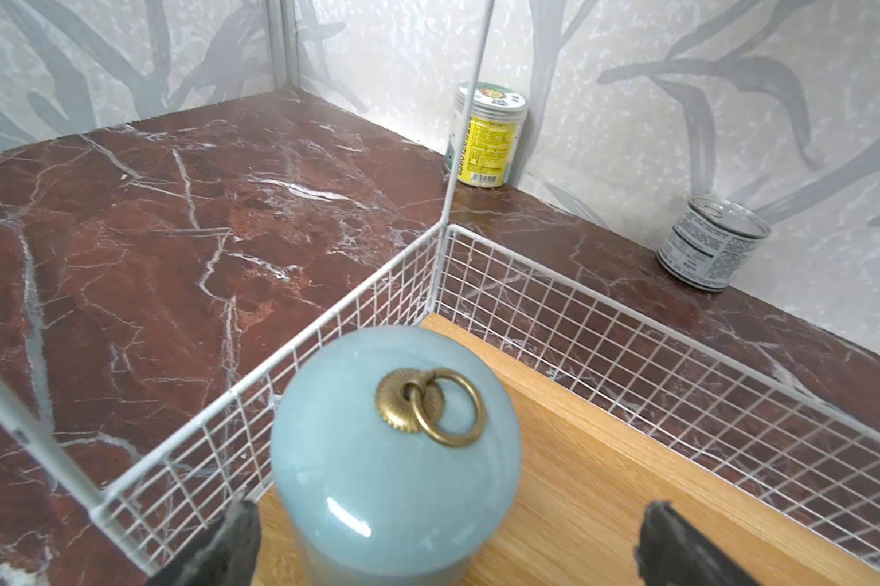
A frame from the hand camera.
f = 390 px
The gap from the gripper tips to the tin can seen at <718, 231> is around 376 mm.
Relative to my fingers, the shelved blue-grey canister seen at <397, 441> is on my left.
Viewed through the wrist-mounted camera, the shelved blue-grey canister is displaced vertically from the gripper's boresight by 2 mm up.
To be level with the shelved blue-grey canister, the gripper must still advance 21 mm.
